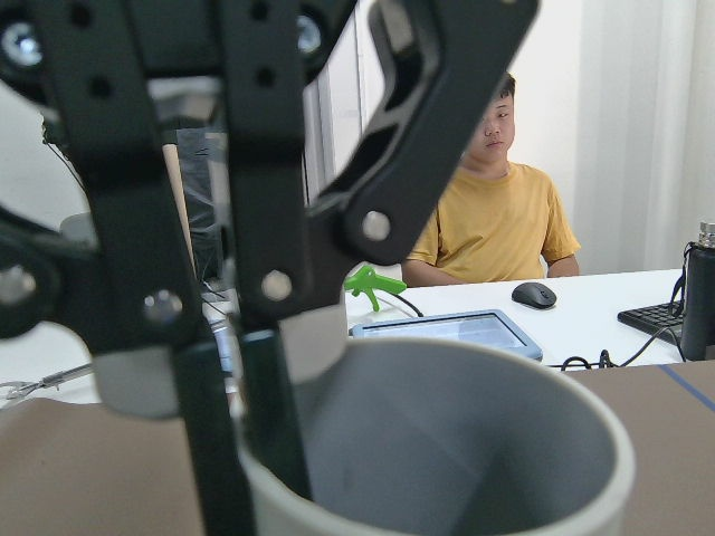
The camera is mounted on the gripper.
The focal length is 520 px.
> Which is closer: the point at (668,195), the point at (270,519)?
The point at (270,519).
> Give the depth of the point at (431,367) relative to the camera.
5.9 inches.
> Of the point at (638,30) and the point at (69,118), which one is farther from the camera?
The point at (638,30).
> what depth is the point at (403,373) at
5.9 inches.
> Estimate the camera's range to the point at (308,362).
4.1 inches.
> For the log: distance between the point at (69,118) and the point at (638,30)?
106.8 inches.
